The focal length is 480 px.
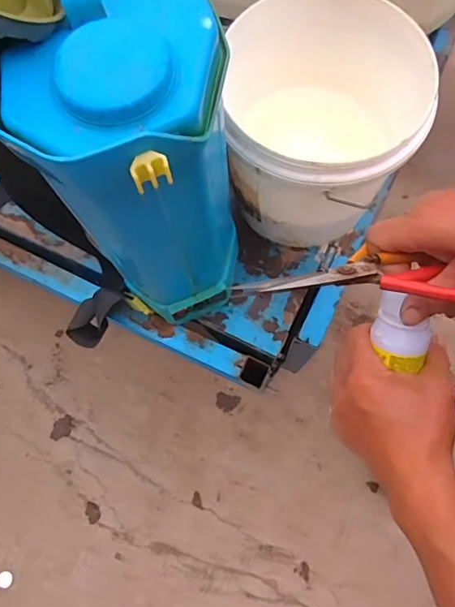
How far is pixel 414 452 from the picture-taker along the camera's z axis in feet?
1.115

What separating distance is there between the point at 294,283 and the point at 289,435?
0.986 metres

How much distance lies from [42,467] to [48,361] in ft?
0.891

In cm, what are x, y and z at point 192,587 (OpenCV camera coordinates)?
(-8.2, 67.2, 115.6)

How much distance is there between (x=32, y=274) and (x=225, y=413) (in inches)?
25.45

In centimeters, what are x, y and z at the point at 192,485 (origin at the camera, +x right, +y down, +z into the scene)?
(-8.7, 45.3, 120.8)

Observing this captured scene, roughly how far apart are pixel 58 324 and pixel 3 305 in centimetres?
17.8

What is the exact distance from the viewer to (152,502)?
3.958 ft

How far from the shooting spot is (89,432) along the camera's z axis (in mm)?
1265

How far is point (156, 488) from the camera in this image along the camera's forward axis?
1216 millimetres

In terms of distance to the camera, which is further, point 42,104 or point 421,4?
point 421,4

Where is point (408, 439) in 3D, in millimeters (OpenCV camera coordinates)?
(129, 97, 344)

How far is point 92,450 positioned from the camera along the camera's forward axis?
1.252 meters

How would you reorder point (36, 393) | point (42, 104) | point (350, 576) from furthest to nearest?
point (36, 393)
point (350, 576)
point (42, 104)

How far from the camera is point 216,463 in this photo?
4.009 feet

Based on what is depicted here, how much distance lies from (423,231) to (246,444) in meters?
1.006

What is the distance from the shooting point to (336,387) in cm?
39.8

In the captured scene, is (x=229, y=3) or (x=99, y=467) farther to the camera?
(x=99, y=467)

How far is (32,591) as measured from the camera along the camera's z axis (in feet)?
3.829

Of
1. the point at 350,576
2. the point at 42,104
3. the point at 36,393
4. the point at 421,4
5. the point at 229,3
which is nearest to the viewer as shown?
the point at 42,104

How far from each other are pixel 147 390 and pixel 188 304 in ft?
2.242

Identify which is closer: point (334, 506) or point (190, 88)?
point (190, 88)

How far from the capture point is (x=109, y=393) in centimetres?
129.2
